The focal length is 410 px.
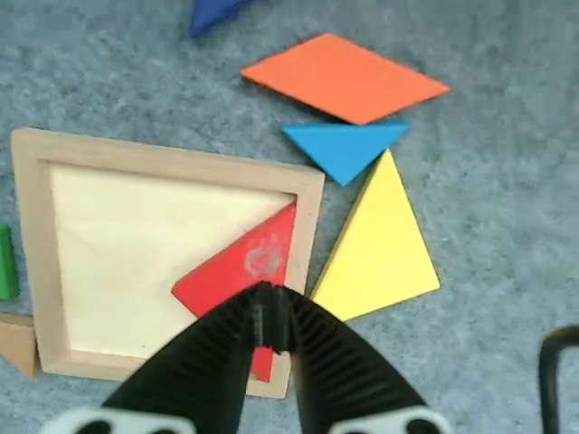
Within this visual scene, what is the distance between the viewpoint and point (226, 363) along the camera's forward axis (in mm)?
90

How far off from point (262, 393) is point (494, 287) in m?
0.12

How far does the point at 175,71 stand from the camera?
0.15 metres

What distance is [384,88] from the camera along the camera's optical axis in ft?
0.48

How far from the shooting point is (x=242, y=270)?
0.18 meters

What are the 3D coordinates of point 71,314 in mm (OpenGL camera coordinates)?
(-110, -46, -196)

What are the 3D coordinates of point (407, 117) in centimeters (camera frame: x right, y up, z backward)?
(4.2, 3.9, -16.0)

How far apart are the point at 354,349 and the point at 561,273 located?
0.458ft

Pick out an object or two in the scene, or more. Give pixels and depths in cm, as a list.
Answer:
- yellow triangle [374,244]: 17.3 cm
- orange parallelogram [344,78]: 14.6 cm
- blue triangle [344,146]: 15.6 cm

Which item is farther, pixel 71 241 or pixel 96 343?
pixel 96 343

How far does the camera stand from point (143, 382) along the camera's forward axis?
0.271 ft

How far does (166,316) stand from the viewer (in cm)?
19.6

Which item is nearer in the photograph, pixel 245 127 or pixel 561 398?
pixel 245 127

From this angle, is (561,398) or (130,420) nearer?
(130,420)

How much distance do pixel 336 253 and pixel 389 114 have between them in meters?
0.06

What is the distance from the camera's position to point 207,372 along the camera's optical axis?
0.09 meters

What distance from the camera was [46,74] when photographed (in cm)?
15.6

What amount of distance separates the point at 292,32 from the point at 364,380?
121 millimetres
